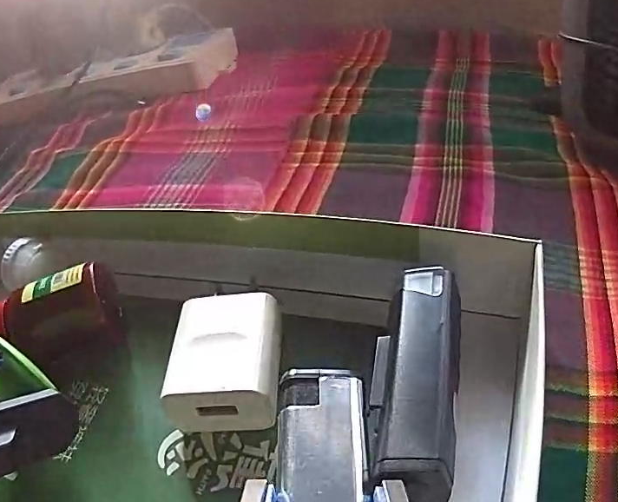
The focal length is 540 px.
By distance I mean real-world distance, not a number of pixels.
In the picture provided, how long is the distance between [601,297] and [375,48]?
0.279 metres

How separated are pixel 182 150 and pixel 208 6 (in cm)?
22.6

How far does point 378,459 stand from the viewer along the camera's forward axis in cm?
11.8

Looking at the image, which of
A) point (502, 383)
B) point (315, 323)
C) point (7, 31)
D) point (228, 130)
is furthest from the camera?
point (7, 31)

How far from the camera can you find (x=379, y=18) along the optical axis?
0.418m

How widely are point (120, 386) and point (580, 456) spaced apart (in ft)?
0.500

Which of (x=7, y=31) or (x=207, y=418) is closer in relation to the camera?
(x=207, y=418)

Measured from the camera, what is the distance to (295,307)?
0.612 feet

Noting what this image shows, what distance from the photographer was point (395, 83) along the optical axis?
1.094 ft

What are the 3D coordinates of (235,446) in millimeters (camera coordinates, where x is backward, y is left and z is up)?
(-150, 22, -58)

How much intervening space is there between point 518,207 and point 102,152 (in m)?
0.244

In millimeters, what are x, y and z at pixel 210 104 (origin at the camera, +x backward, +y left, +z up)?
(-347, 65, 100)

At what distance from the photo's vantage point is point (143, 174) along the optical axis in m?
0.289

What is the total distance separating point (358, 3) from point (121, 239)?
1.030ft

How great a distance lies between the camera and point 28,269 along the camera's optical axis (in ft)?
0.664

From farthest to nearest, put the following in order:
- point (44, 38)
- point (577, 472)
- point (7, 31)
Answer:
point (7, 31), point (44, 38), point (577, 472)

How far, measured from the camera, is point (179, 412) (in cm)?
14.9

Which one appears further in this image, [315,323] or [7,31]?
[7,31]

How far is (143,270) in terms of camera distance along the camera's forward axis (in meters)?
0.209

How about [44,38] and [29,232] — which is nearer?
[29,232]

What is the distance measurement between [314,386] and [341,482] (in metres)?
0.030

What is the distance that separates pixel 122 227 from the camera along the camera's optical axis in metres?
0.202

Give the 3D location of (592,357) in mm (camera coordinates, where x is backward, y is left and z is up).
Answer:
(-158, -94, -32)
